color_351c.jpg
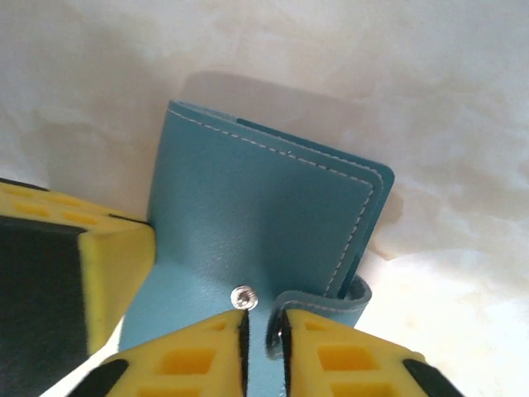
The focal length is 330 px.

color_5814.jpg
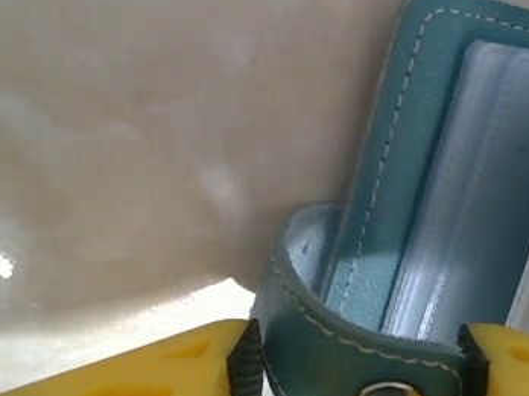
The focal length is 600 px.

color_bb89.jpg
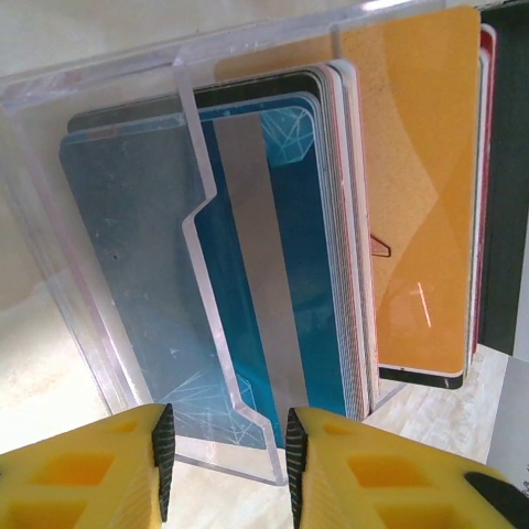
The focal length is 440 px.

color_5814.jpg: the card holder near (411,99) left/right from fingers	right by 8 mm
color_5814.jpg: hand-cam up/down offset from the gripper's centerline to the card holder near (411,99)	up by 35 mm
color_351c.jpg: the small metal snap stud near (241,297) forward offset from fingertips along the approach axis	12 mm
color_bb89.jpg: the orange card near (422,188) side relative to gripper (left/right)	right
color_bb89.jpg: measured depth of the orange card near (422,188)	93 mm
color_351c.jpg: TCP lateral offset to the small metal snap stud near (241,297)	left by 8 mm
